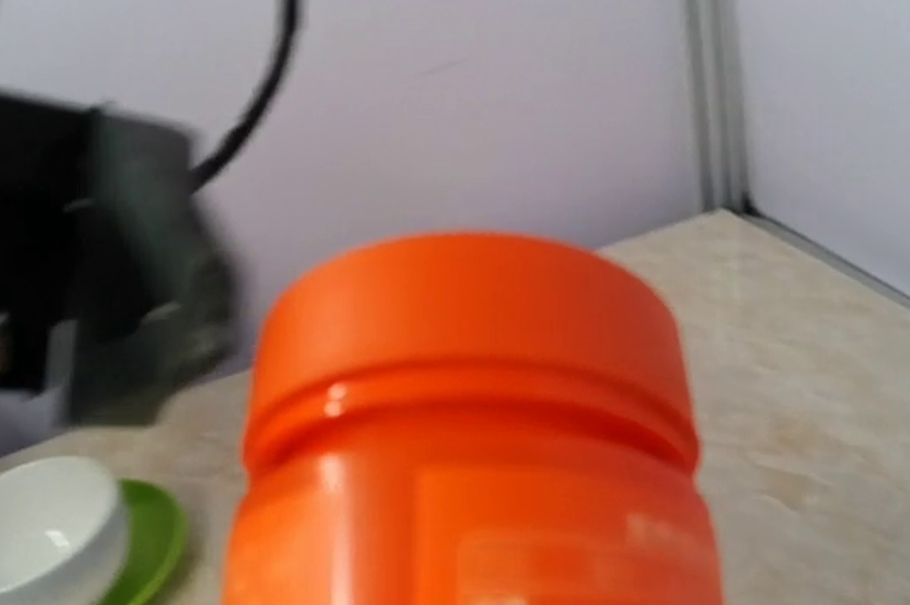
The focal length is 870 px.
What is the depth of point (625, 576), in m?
0.07
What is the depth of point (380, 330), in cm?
7.9
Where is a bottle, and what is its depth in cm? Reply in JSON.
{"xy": [469, 527], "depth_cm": 6.8}
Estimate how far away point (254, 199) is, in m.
0.68
